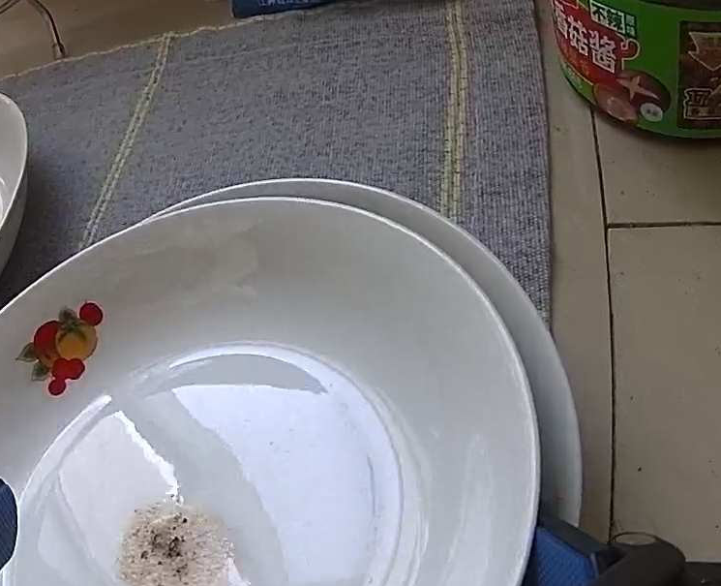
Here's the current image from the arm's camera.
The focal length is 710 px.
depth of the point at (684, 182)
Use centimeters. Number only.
21.0
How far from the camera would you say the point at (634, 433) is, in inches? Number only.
6.9
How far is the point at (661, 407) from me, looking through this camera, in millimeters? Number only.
177
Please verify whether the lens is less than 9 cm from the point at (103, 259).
No
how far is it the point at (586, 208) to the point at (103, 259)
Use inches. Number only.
5.6
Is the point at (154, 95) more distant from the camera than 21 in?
No
